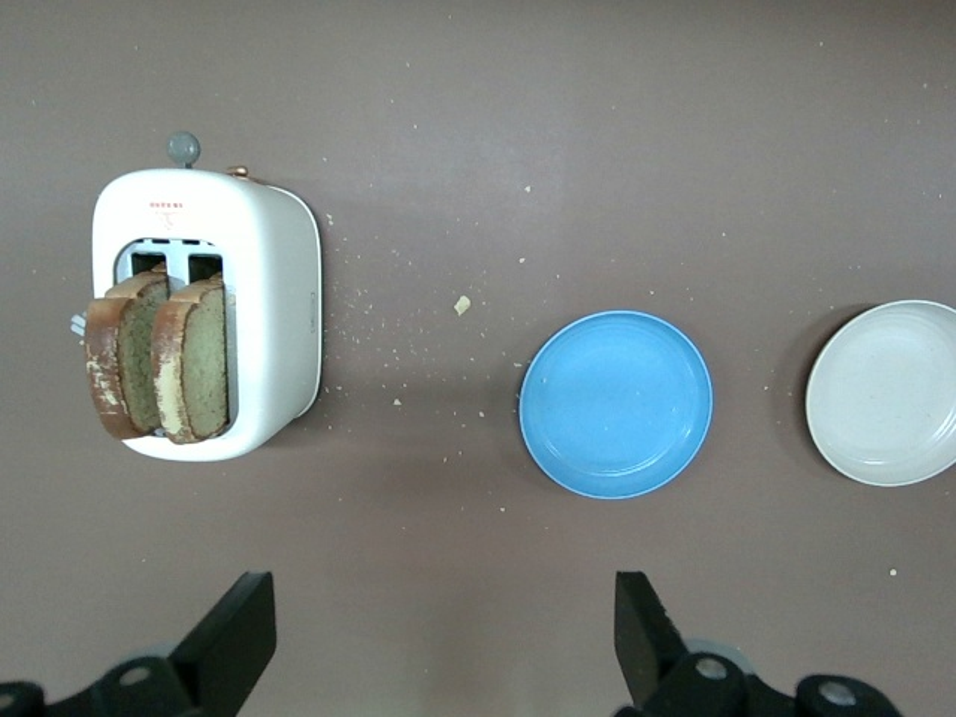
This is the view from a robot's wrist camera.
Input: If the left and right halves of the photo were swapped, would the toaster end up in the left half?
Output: No.
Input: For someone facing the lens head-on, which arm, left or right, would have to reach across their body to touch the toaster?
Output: Left.
